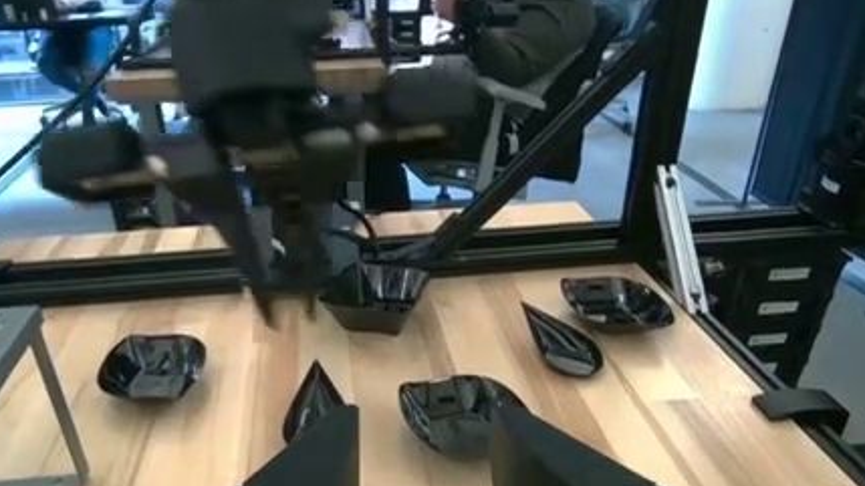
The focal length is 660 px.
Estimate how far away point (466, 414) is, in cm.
46.3
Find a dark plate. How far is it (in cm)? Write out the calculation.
Position in the image: (152, 368)
Endpoints: (101, 368), (202, 368)
Apparent size = 202 - 101 = 101 px
Real size ≈ 7.9 cm
Distance from the camera = focal length × real size / apparent size = 660 × 7.9 / 101 = 51.6 cm
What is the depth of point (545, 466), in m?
0.082
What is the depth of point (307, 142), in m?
0.279
